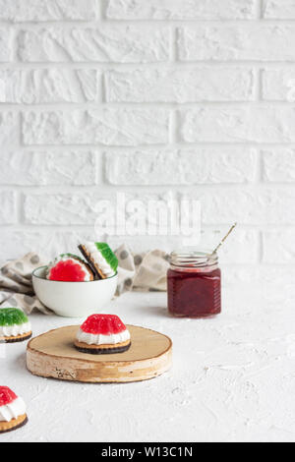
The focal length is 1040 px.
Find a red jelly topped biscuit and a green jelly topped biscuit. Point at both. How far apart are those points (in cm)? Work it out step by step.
Red jelly topped biscuit: pixel (69, 269), depth ≈ 128.2 cm
Green jelly topped biscuit: pixel (107, 255), depth ≈ 131.4 cm
Gap in the image plane ≈ 4.9 cm
Depth gap = 131.4 − 128.2 = 3.2 cm
Straight-line distance = √(gap in the image plane² + depth gap²) = √(4.9² + 3.2²) = 5.9 cm
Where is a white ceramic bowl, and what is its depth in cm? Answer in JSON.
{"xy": [74, 294], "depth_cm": 128.0}
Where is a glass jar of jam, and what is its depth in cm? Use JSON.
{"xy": [194, 284], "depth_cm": 129.8}
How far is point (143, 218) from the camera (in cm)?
147.0
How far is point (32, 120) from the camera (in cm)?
144.4
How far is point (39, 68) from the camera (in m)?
1.44
